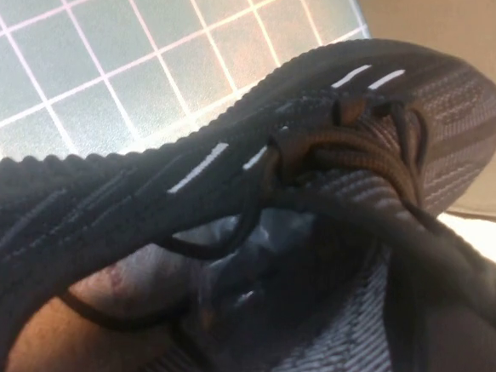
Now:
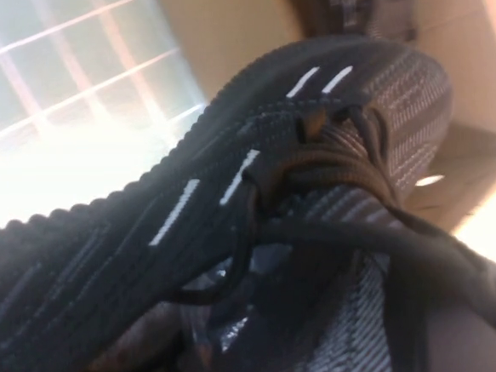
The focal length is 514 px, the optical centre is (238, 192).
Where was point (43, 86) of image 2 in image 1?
out of view
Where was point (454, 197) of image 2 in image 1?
out of view
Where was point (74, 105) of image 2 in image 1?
[245, 17]
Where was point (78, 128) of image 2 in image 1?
[247, 40]
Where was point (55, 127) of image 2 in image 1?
[227, 37]
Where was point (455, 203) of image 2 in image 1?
out of view
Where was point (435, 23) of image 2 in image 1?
out of view
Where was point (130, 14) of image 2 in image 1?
out of view
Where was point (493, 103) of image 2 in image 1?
out of view
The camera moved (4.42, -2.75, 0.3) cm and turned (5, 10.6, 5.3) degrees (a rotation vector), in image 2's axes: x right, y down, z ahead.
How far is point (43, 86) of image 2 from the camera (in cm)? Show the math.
Same point in image 1: out of view, so can't triangulate
Depth by eye ≈ 36.7 cm
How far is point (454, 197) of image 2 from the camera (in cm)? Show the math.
Same point in image 1: out of view, so can't triangulate
Depth by eye ≈ 43.4 cm
